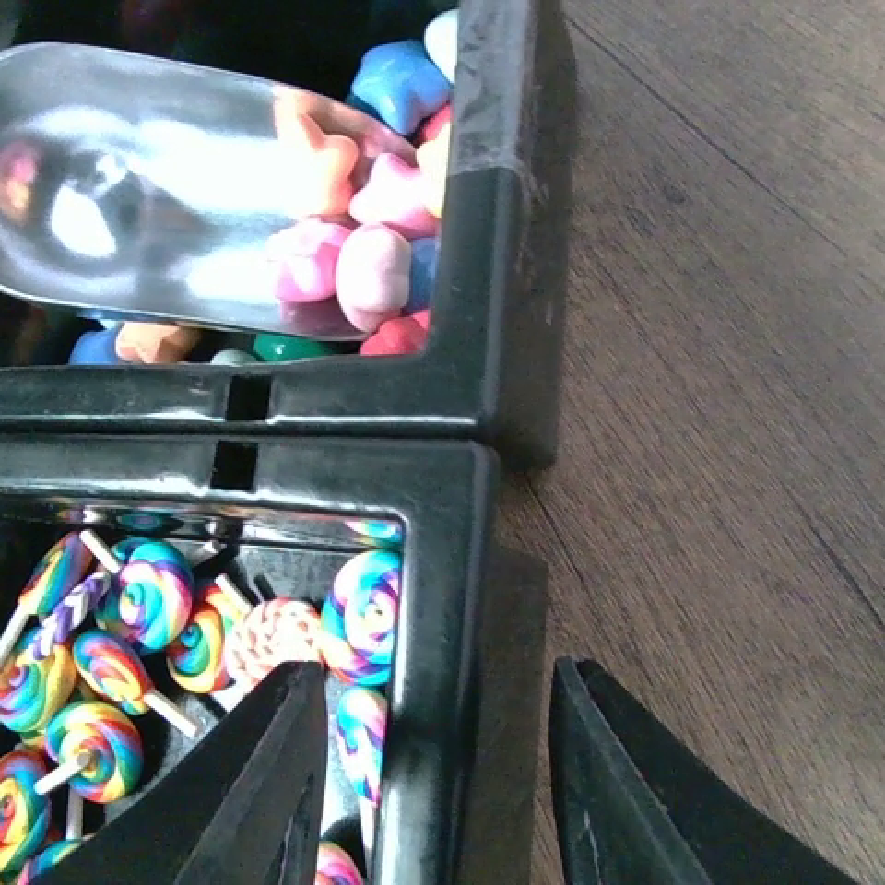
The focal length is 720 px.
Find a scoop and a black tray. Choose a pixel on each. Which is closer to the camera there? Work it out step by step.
Scoop: pixel (109, 183), depth ≈ 15.9 cm
Black tray: pixel (483, 382), depth ≈ 8.7 cm
Comparison: 8.7 < 15.9
Closer: black tray
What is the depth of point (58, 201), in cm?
15.8
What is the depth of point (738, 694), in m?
0.137
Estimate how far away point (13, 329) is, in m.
0.197
